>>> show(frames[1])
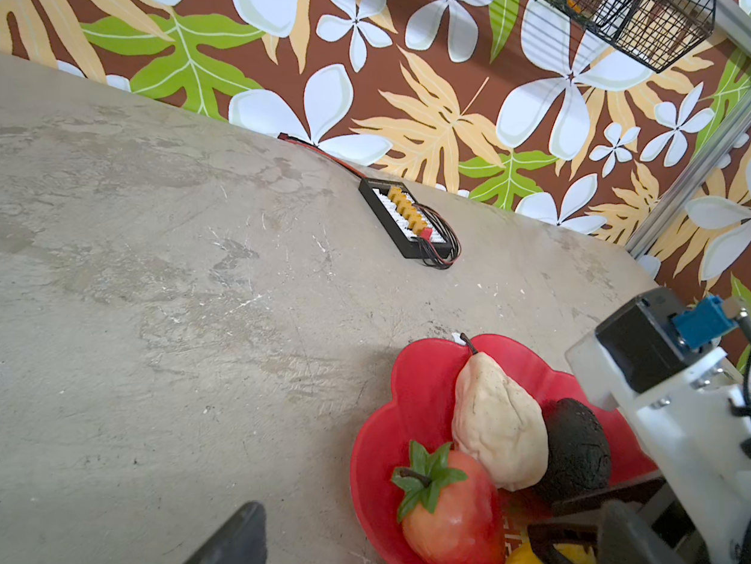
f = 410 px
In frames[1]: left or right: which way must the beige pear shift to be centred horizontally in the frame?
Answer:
left
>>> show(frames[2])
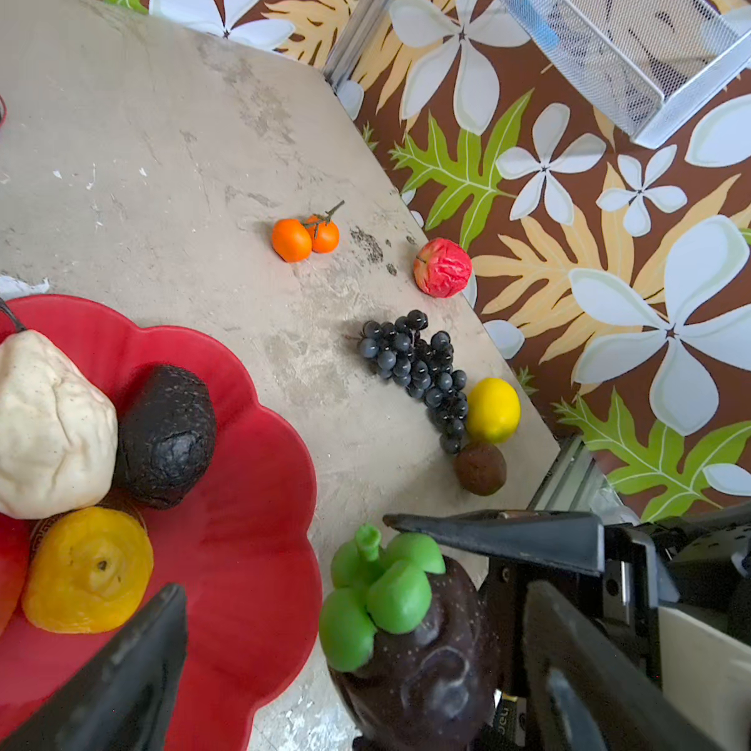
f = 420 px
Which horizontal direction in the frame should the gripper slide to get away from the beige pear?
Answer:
right
